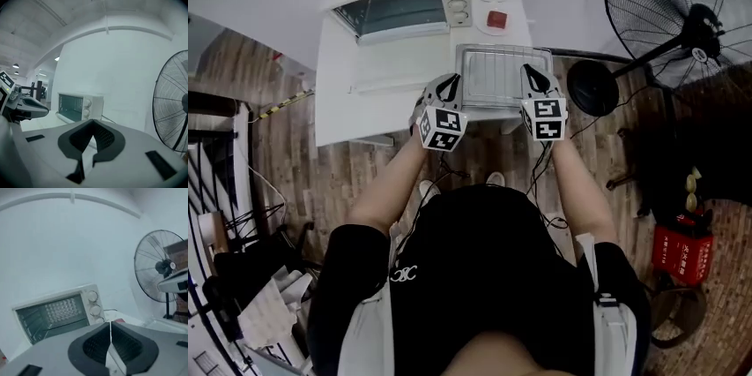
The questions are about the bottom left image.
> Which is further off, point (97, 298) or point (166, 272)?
point (166, 272)
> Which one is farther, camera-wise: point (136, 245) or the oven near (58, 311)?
point (136, 245)
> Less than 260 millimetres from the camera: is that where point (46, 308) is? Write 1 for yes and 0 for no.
0
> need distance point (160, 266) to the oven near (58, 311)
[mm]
1027
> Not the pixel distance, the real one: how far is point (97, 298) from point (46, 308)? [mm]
408
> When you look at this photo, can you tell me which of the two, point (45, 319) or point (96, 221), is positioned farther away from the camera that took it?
point (96, 221)
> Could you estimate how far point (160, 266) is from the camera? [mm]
567
